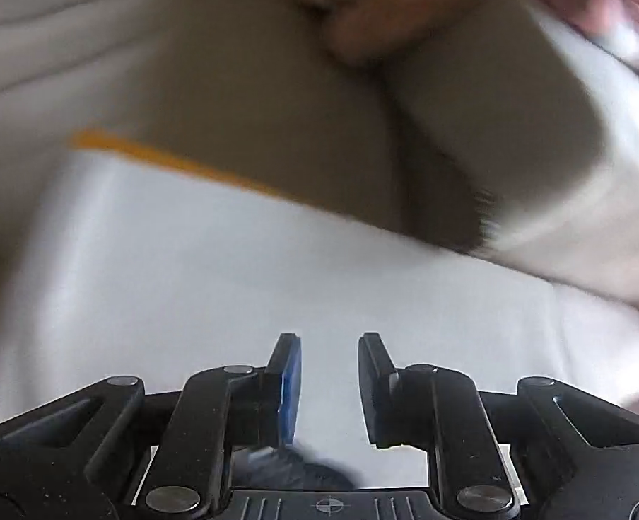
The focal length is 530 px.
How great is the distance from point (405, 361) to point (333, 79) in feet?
1.15

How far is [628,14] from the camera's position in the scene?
397mm

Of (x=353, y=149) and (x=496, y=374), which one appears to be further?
(x=353, y=149)

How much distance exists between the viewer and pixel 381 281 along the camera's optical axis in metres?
0.30

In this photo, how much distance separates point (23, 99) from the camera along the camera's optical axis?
330 millimetres

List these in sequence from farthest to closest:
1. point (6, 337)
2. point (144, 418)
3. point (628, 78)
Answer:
point (628, 78) > point (6, 337) > point (144, 418)

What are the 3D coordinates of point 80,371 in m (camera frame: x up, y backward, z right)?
(-0.046, -0.194, -0.095)

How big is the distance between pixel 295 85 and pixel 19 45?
0.26 meters

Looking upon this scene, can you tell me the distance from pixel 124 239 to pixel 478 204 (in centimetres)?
19.6

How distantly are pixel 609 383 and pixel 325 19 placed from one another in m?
0.48

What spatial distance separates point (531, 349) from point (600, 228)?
0.10 metres

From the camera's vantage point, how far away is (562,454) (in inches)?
2.77

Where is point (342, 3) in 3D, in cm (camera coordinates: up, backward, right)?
(28.4, -54.2, 2.5)

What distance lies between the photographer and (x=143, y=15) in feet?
1.44

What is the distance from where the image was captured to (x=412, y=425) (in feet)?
0.33

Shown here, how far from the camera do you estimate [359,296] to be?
0.941 ft

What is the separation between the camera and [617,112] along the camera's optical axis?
0.31 meters

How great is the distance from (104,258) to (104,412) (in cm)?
15.8

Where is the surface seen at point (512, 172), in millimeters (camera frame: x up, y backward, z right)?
(53, -313, 121)

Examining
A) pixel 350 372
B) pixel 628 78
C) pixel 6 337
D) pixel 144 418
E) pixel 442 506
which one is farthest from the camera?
pixel 628 78

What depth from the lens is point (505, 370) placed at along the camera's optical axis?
309 millimetres

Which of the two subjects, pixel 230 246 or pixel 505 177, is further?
pixel 505 177

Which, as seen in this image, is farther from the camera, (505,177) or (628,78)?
(628,78)
